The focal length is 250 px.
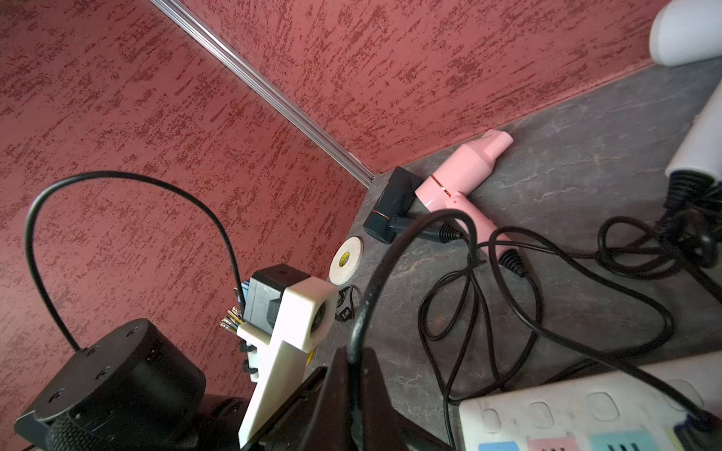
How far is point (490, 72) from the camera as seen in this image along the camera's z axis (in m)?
0.424

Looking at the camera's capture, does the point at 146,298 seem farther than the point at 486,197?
Yes

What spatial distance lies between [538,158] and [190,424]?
1.547 ft

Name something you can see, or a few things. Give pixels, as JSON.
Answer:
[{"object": "thin black cord", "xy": [375, 281]}]

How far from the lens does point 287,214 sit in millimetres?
716

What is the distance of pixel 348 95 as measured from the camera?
607 mm

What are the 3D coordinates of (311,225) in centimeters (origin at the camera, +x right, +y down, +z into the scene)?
(-13.3, 1.2, 75.4)

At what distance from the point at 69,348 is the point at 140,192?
0.985 feet

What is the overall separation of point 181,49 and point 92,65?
0.574 feet

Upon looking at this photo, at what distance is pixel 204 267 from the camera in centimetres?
60.1

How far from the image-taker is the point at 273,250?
69.0 cm

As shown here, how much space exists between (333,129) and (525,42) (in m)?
0.488

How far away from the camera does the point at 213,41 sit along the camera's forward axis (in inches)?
24.75

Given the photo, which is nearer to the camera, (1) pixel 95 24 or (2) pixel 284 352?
(2) pixel 284 352

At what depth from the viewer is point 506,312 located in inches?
11.50

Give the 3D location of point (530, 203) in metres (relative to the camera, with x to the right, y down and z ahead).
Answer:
(0.235, -0.022, 0.340)

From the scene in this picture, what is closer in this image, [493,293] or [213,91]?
[493,293]

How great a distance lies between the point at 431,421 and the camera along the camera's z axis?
293mm
